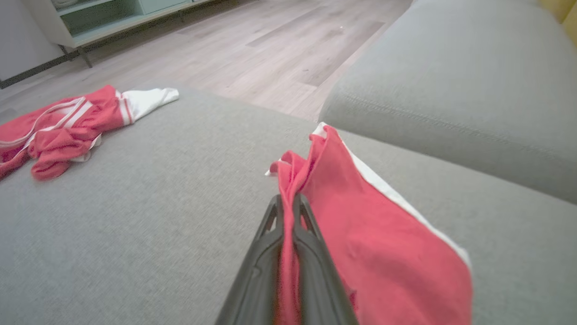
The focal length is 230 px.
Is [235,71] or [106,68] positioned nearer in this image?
[235,71]

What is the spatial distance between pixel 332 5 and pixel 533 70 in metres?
2.385

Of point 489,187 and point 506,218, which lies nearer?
point 506,218

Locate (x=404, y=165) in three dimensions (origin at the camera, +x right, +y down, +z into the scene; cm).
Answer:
(14.8, 0.4, 29.8)

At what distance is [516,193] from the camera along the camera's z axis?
0.876 feet

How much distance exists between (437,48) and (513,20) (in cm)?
45.1

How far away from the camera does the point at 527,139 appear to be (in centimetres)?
37.9

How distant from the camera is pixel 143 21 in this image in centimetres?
177.8

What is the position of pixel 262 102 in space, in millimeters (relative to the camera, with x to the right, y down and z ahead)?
(-126, -286, 1141)

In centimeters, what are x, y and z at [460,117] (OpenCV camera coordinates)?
(31.0, -8.2, 42.3)

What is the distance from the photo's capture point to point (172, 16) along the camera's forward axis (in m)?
2.304

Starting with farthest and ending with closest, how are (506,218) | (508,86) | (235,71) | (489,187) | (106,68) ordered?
(106,68)
(235,71)
(508,86)
(489,187)
(506,218)

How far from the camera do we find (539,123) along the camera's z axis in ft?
1.280

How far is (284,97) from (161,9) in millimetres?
1481

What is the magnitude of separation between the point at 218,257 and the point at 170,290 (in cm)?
4.7

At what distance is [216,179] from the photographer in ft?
0.909

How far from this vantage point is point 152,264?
0.204 m

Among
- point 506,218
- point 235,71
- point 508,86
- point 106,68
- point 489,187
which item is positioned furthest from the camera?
point 106,68

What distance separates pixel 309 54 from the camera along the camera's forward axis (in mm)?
1559

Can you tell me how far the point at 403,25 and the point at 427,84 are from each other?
15.79 inches

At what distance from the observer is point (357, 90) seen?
0.510m

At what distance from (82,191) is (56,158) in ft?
0.223

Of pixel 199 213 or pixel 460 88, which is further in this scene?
pixel 460 88
